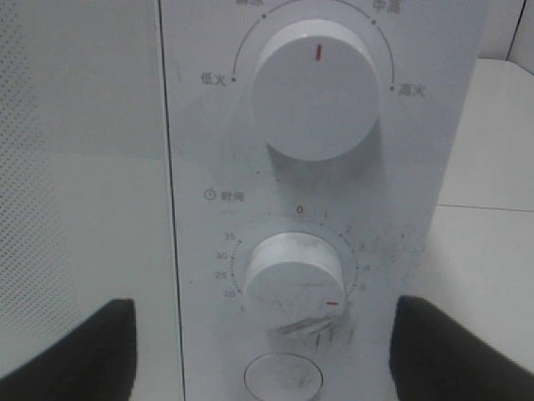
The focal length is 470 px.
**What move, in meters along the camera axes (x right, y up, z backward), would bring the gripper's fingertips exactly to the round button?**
[0.009, -0.048, -0.098]

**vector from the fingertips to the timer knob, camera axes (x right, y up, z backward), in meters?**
[0.011, 0.006, -0.046]

